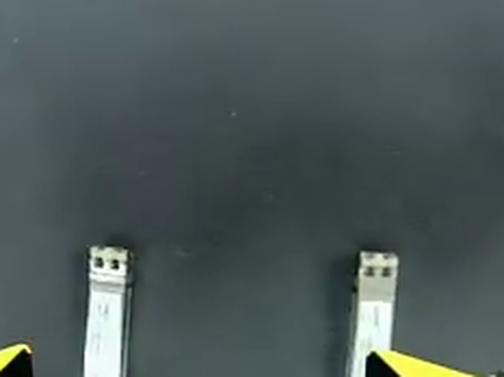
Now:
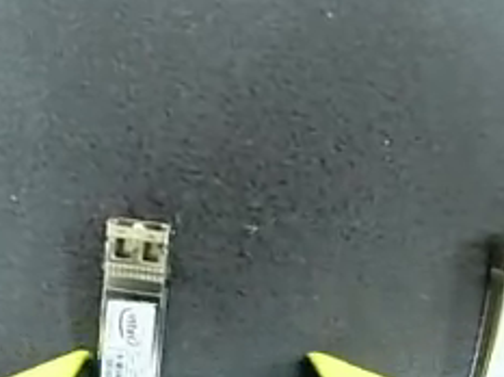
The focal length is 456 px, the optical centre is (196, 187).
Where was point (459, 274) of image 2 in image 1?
[324, 281]
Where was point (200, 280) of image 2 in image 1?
[156, 287]
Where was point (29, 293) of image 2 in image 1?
[47, 292]
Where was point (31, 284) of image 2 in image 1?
[49, 287]
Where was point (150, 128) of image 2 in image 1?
[117, 193]
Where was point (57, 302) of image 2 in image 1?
[64, 297]
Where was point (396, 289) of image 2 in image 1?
[274, 290]
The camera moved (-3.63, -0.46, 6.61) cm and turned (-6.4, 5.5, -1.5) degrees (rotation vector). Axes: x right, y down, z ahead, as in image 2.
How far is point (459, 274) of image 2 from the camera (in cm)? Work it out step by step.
Same point in image 1: (324, 281)
Lens distortion: too large to triangulate
Estimated depth ≈ 10.0 cm
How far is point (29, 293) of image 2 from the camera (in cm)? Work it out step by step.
Same point in image 1: (47, 292)
Lens distortion: too large to triangulate
Estimated depth ≈ 10.3 cm
